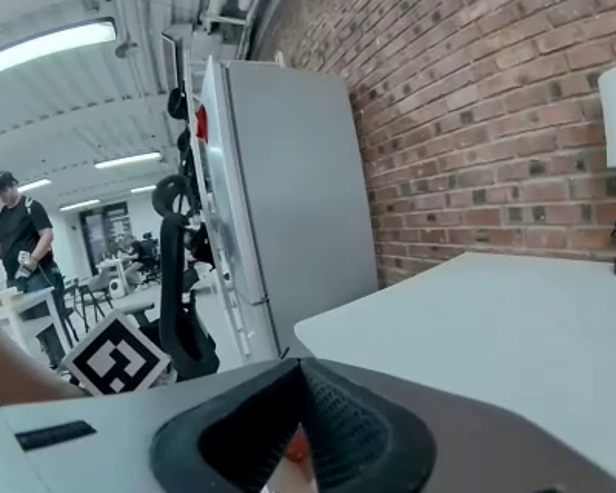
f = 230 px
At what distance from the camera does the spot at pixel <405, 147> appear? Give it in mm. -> about 793 millimeters
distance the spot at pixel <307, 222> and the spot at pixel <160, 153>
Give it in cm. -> about 414.5 centimeters
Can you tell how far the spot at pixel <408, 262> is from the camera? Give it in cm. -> about 90.9 centimeters
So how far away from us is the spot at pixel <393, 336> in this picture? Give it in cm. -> about 34.3 centimeters
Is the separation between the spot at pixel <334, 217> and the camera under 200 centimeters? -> yes
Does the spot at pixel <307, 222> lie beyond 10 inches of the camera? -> yes
